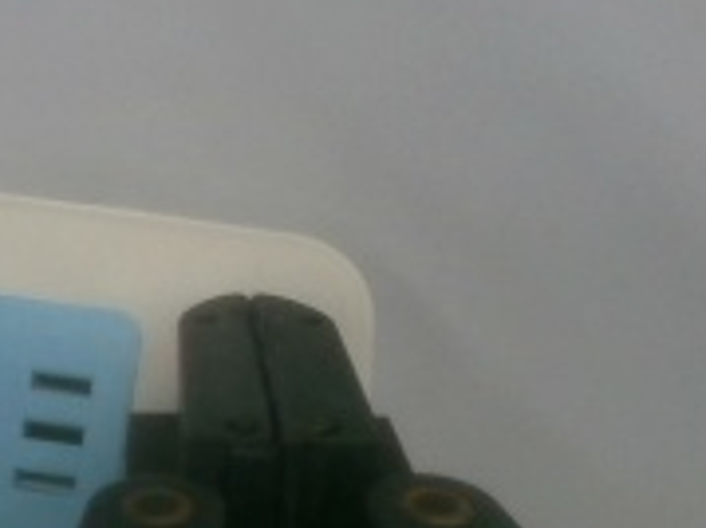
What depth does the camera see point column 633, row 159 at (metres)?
0.176 metres
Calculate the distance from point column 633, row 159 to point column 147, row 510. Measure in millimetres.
132 millimetres
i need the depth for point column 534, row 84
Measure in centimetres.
17.6 centimetres
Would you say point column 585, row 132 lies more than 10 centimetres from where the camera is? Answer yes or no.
yes
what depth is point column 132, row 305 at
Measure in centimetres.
11.4 centimetres
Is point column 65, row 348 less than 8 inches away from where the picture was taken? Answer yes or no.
yes
